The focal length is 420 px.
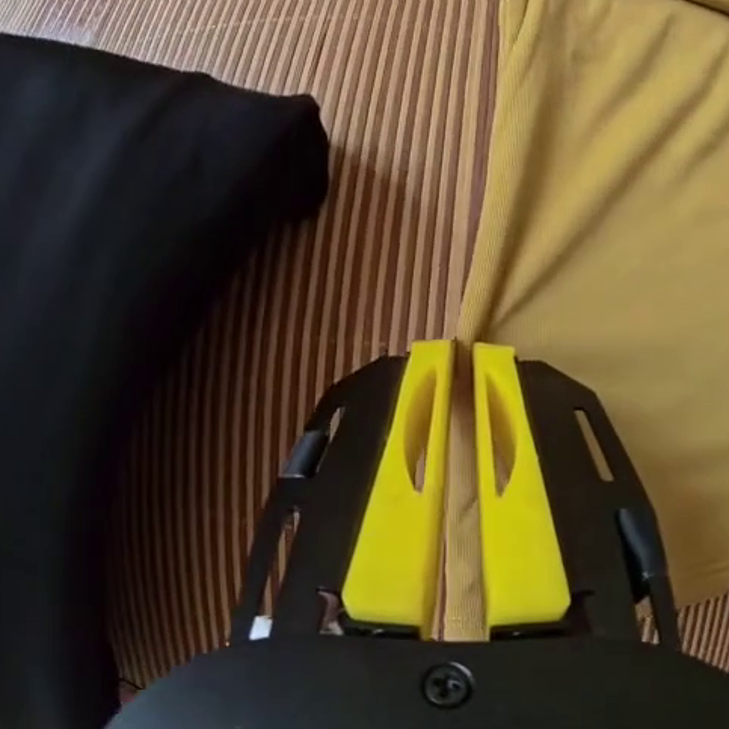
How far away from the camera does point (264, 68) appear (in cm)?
19.1

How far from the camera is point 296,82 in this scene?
189 mm

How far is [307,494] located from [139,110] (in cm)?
14.1

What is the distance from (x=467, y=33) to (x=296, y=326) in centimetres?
17.9

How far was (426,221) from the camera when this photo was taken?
183 mm

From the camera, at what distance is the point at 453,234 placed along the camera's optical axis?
18.3cm

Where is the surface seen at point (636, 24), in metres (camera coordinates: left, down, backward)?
(-0.153, -0.214, -0.173)

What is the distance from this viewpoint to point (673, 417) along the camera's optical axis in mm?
172

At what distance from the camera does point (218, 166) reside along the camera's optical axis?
13.2cm

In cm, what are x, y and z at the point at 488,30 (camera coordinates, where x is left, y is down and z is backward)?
(-5.7, -18.2, -18.2)

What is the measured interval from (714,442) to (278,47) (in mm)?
316

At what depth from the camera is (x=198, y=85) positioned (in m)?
0.14

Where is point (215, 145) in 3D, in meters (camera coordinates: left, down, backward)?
(0.054, -0.072, -0.132)

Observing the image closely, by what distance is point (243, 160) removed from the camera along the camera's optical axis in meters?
0.13

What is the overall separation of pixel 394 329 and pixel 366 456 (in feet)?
0.33

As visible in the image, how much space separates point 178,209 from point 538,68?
0.18 metres

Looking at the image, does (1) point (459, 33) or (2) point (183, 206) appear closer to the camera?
(2) point (183, 206)

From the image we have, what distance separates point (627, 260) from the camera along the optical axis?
0.18m

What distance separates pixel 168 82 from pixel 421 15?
0.14m

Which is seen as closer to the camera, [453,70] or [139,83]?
[139,83]
